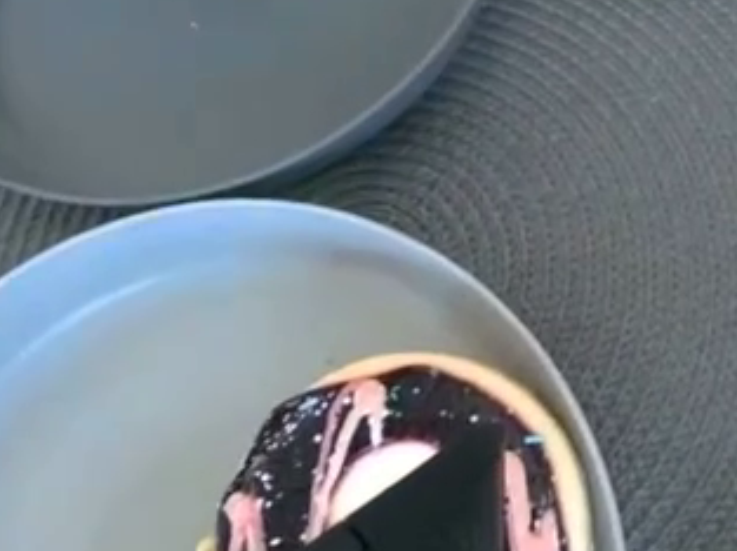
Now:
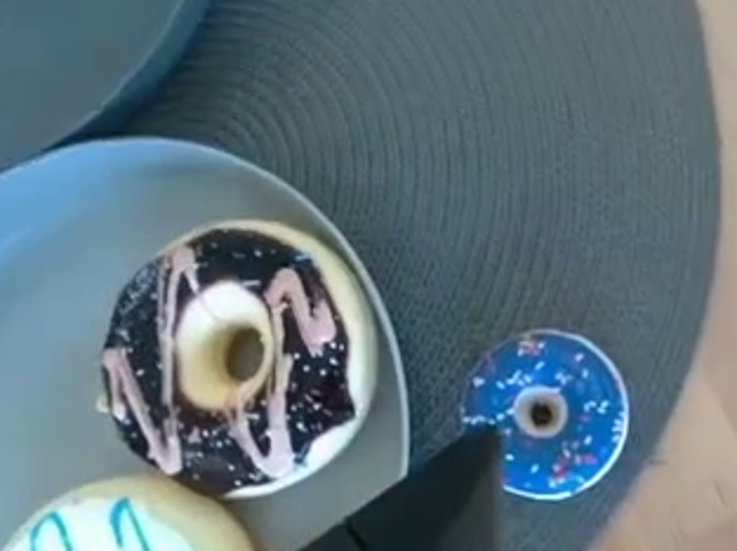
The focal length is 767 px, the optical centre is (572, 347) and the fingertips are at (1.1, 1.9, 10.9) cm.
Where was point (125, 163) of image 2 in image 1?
[302, 235]
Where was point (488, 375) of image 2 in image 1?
out of view
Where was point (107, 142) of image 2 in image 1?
[284, 204]
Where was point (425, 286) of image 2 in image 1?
[653, 488]
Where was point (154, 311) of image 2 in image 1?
[313, 459]
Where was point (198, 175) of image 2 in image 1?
[397, 273]
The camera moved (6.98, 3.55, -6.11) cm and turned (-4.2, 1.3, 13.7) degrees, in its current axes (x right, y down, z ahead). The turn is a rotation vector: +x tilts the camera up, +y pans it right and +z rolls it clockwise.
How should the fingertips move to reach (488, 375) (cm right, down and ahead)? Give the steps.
Match in image 1: out of view, so can't triangulate
Depth ~ 22.5 cm
Right of the camera = (x - centre x) * depth / focal length = (488 - 572) * 22.5 / 767 = -2.5 cm
Down from the camera = (y - centre y) * depth / focal length = (375 - 347) * 22.5 / 767 = 0.8 cm
Offset = (right, down, depth) - fingertips = (-2.5, 0.8, 22.5) - (1.1, 1.9, 10.9) = (-3.6, -1.1, 11.6) cm
Would the fingertips close on that exact spot? no
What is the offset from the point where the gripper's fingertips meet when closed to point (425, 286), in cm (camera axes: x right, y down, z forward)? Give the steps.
Match in image 1: (653, 488)
Lens distortion: small
Without the rotation = (653, 488) rotated by (4.2, -1.3, -13.7) degrees = (659, 410)
Disparity in x = 659 - 425 = 234 px
Pixels from centre = 659 - 572 = 87 px
Depth = (focal length * move right - pixels from centre * move ahead) / disparity = (767 * 6.98 - 87 * (-6.11)) / 234 = (5353.66 - (-531.57)) / 234 = 5885.23 / 234 = 25.2 cm
Right of the camera = (x - centre x) * depth / focal length = (425 - 572) * 25.2 / 767 = -4.8 cm
Down from the camera = (y - centre y) * depth / focal length = (286 - 347) * 25.2 / 767 = -2.0 cm
Offset = (right, down, depth) - fingertips = (-4.8, -2.0, 25.2) - (1.1, 1.9, 10.9) = (-5.9, -3.9, 14.3) cm
Would the fingertips close on that exact spot? no
